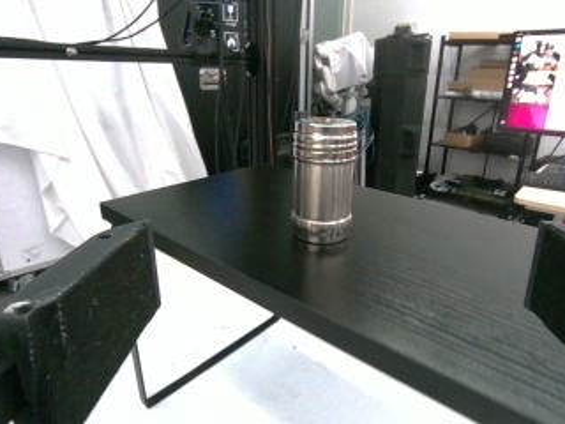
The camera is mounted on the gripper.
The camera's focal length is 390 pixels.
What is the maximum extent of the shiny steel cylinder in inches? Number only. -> 3.2
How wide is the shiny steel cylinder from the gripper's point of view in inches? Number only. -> 1.4
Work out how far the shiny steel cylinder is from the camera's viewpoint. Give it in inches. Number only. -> 9.2
